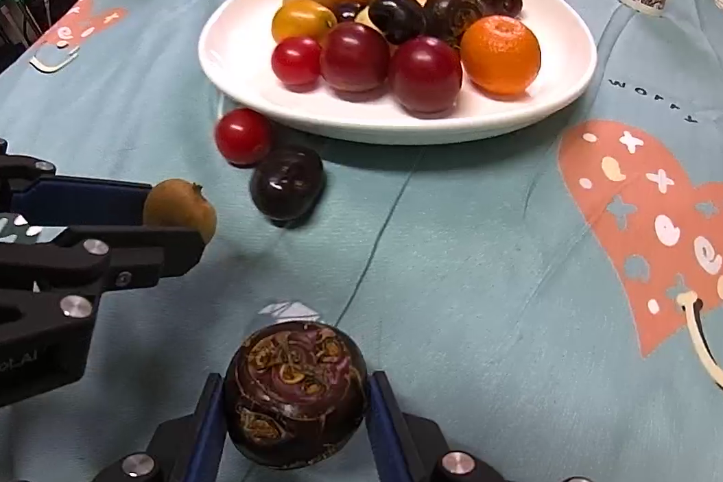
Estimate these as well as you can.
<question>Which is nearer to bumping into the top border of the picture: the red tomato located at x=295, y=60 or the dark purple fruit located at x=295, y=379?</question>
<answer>the red tomato</answer>
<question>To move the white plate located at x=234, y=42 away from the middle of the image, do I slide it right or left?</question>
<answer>left</answer>
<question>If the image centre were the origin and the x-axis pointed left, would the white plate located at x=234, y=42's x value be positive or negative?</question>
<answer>positive</answer>
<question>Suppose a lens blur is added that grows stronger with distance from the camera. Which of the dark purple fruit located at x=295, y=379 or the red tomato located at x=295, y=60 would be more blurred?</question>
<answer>the red tomato</answer>
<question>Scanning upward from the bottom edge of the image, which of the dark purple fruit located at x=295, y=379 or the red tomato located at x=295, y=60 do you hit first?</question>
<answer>the dark purple fruit</answer>
